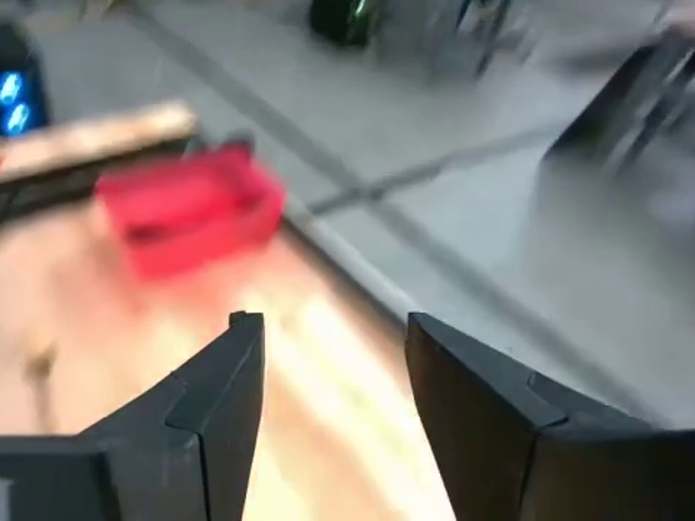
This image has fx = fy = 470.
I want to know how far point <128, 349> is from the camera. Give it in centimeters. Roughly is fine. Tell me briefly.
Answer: From the viewpoint of this photo, point <128, 349> is 42 centimeters away.
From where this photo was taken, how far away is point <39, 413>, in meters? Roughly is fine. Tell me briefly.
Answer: Along the camera's viewing axis, point <39, 413> is 0.36 meters out.
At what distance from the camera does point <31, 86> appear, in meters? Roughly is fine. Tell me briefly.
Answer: Along the camera's viewing axis, point <31, 86> is 1.63 meters out.
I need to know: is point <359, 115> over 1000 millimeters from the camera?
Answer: Yes.
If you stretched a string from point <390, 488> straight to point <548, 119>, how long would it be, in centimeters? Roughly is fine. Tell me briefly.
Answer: A straight line from point <390, 488> to point <548, 119> would be 323 centimeters long.
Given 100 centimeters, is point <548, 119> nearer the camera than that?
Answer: No.
